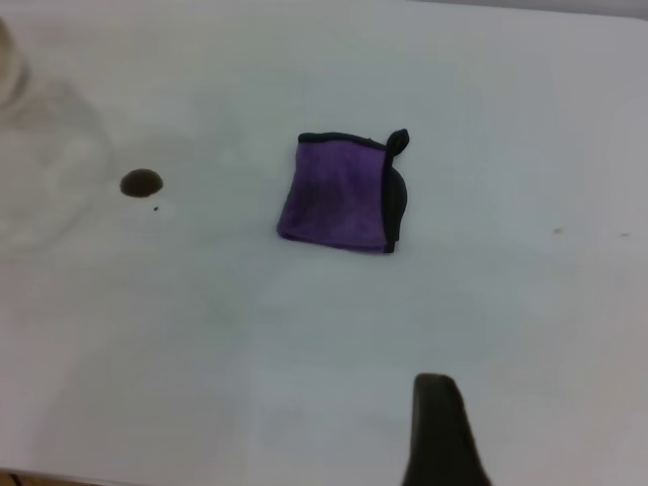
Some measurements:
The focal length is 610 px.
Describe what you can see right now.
A folded purple cloth with black edging lies on a pale, whitish surface, with a dark brown spot to its left, a blurry pale object at the left edge and a black gripper finger at the bottom.
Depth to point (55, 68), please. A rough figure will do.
Around 68 cm.
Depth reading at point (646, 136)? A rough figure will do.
Around 62 cm.
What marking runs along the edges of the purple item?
A black border
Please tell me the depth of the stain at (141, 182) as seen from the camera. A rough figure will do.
Around 60 cm.
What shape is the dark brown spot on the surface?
Roughly oval
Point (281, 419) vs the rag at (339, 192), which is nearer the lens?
Point (281, 419).
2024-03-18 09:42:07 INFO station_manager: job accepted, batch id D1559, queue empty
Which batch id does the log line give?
D1559
